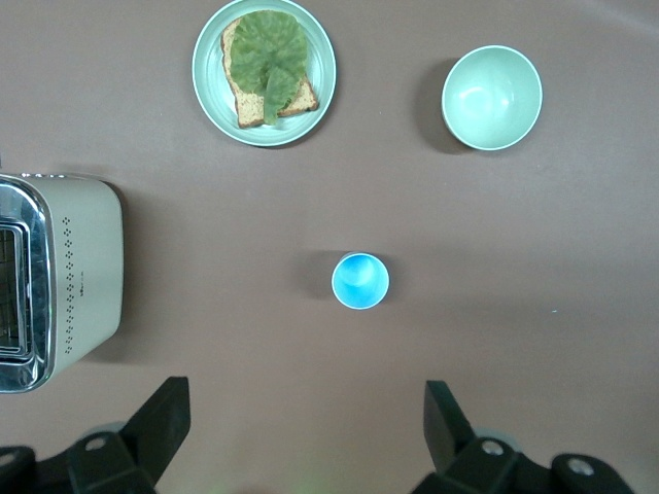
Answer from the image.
Input: Would you say the toaster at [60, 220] is less than 100 cm from the gripper's fingertips? Answer yes or no.
Output: Yes.
Input: In order to align with the sky-blue cup at [360, 277], should the arm translate left or right?
Output: My answer: right.
Input: What forward advance puts the fingertips level with the sky-blue cup at [360, 277], in cm? Round it.
Output: I'd say 45 cm.
